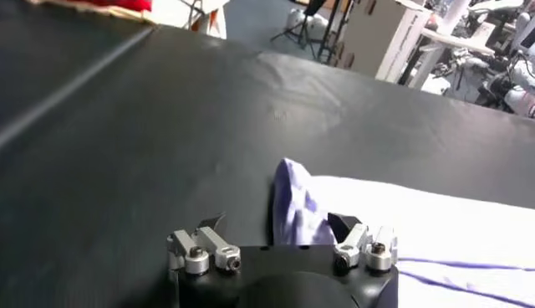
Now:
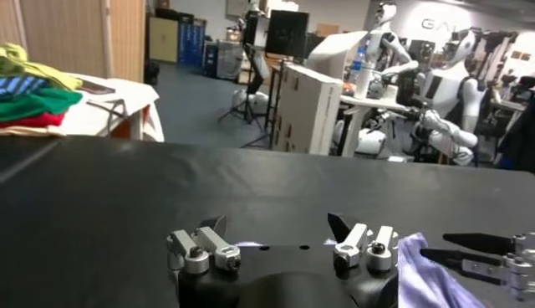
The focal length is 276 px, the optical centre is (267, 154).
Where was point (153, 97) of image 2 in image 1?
[224, 1]
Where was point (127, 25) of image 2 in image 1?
out of view
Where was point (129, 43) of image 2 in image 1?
out of view
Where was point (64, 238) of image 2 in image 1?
[181, 115]
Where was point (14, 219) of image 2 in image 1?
[136, 91]
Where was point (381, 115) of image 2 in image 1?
[456, 59]
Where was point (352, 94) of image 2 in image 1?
[434, 29]
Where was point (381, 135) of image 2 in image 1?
[446, 83]
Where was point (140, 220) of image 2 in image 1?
[242, 112]
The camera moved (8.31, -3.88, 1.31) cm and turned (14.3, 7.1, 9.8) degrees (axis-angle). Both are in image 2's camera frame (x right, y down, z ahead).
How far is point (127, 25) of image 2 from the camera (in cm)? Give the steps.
Same point in image 1: out of view, so can't triangulate
Estimated depth ≈ 197.0 cm
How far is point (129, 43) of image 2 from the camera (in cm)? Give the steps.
Same point in image 1: out of view, so can't triangulate
Estimated depth ≈ 204.3 cm
